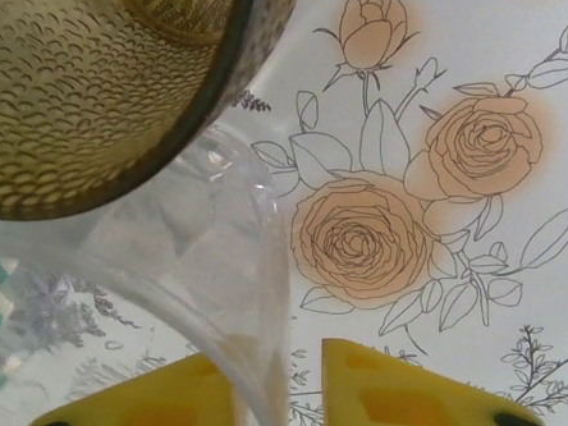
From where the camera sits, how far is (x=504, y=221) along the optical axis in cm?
13.0

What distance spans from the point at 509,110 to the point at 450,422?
80mm

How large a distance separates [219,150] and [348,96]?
0.127ft

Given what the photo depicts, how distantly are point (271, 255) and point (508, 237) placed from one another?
0.064 meters

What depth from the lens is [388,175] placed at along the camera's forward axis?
0.132 m

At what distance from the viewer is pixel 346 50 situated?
12.1cm

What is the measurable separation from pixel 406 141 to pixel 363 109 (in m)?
0.014

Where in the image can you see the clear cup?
[114,297]

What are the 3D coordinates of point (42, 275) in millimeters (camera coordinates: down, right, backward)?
(21, -82, -168)

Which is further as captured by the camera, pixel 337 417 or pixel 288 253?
pixel 288 253

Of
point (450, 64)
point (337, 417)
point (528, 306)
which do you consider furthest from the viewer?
point (528, 306)

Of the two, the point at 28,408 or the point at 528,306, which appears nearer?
the point at 528,306

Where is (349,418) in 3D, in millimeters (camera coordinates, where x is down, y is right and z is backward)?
(26, 8, -66)

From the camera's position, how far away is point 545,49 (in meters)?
0.112

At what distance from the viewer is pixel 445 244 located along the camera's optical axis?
0.137 m

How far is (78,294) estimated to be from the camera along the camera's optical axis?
173 mm

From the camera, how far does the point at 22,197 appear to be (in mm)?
67

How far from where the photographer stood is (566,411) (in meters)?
0.150
